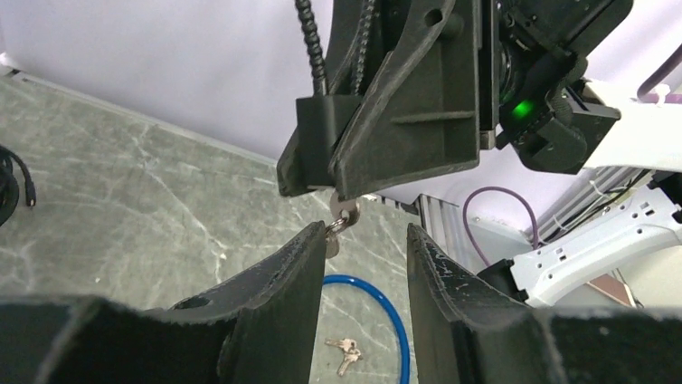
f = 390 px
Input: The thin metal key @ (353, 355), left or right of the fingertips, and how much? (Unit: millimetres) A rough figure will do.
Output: 32 to the left
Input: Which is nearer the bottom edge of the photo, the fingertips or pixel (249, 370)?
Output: pixel (249, 370)
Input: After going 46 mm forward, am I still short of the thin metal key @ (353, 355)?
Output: yes
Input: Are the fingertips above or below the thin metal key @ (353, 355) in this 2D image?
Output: above
